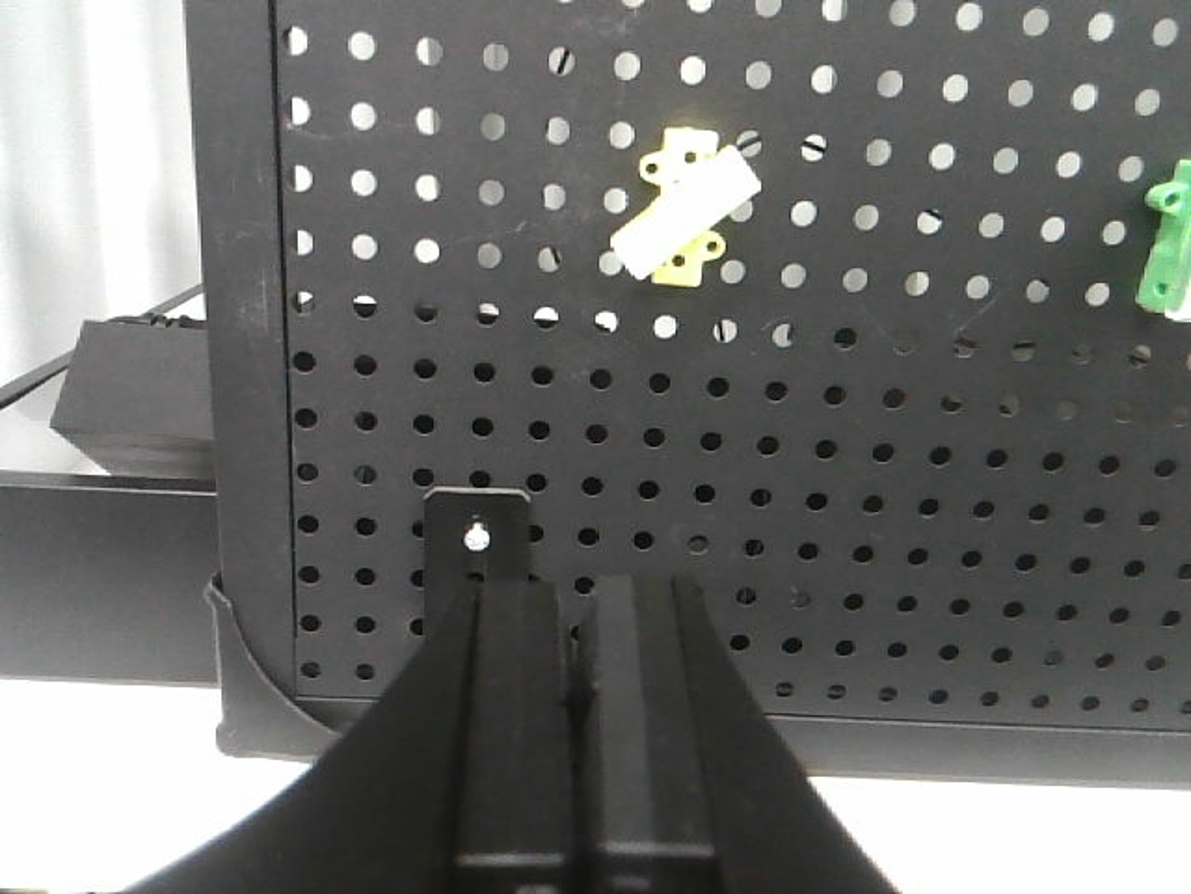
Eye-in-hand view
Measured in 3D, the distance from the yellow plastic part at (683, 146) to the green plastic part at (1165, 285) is 0.13 m.
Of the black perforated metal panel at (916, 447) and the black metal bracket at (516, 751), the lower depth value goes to the black metal bracket.
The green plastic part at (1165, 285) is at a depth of 0.23 m.
